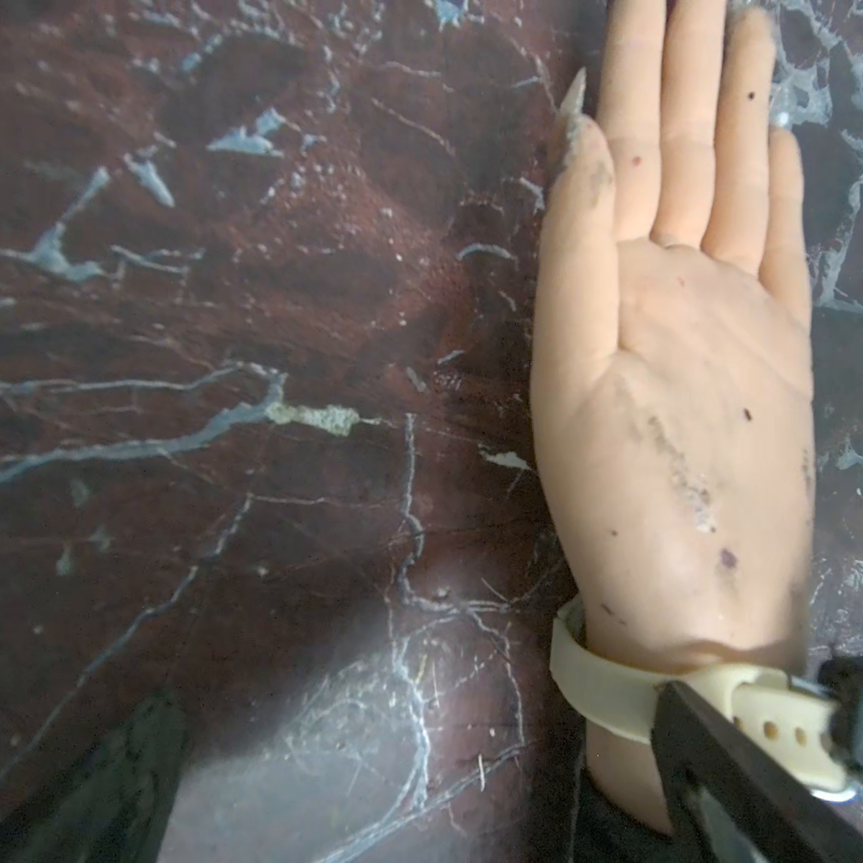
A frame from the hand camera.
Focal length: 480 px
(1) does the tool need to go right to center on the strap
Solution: Yes
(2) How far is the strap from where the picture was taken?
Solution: 96 millimeters
